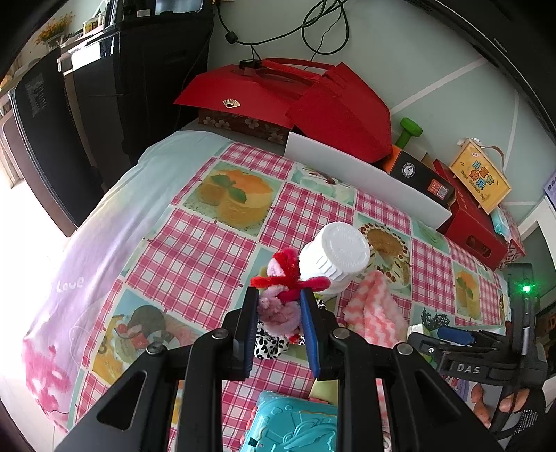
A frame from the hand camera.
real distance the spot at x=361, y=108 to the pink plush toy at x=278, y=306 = 43.1 cm
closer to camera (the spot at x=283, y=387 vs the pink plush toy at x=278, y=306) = The pink plush toy at x=278, y=306
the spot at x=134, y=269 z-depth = 21.0 cm
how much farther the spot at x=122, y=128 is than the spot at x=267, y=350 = 21.2 cm
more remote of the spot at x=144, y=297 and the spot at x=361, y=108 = The spot at x=361, y=108
